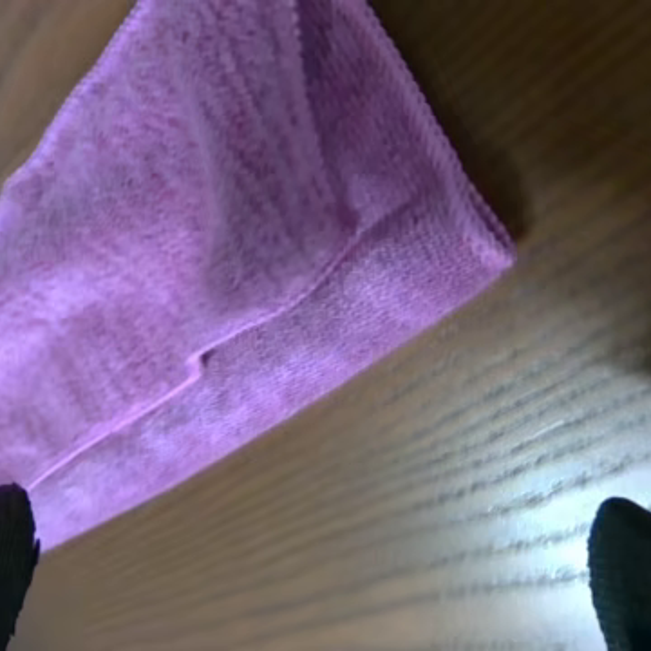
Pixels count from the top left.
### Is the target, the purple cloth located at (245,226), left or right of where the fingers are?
Left

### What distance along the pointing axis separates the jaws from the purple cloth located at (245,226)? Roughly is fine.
Approx. 0.06 meters

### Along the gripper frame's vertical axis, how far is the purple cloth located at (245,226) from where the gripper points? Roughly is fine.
Up: 0.03 meters

